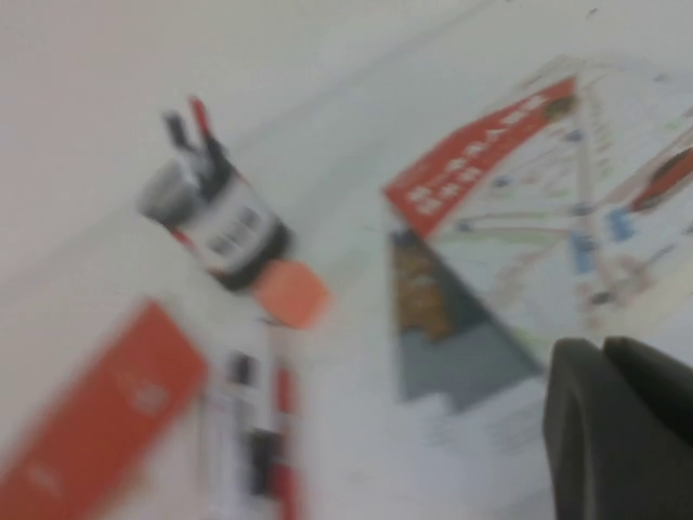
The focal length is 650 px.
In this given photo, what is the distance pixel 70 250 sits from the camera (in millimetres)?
1006

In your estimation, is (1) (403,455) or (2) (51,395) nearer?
(1) (403,455)

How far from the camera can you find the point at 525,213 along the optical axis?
390mm

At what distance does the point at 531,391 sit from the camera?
1.053 feet

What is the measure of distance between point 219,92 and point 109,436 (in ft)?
1.523

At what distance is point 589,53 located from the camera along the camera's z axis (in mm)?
485

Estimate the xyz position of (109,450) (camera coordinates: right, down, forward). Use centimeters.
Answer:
(-18.0, 14.5, 52.2)

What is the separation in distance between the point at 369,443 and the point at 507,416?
0.083 meters

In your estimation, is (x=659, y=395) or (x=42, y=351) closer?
(x=659, y=395)

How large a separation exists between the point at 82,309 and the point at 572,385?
0.798 metres

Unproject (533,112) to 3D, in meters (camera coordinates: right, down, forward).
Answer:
(0.139, -0.111, 0.470)

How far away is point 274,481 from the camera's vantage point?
38.2 cm

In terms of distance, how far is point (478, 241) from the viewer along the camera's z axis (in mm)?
401

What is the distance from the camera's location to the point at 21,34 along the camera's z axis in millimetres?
779

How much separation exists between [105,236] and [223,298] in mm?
452

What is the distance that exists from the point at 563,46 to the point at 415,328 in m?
0.300

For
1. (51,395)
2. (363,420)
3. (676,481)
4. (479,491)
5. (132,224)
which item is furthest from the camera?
(132,224)

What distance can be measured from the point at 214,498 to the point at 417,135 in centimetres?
35.4

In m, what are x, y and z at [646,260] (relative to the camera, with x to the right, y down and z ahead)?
(0.145, -0.003, 0.309)

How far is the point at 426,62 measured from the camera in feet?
2.314

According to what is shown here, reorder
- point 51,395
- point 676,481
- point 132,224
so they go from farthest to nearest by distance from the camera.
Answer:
point 132,224 → point 51,395 → point 676,481

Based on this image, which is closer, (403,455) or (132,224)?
(403,455)

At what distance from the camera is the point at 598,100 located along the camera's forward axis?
430 millimetres
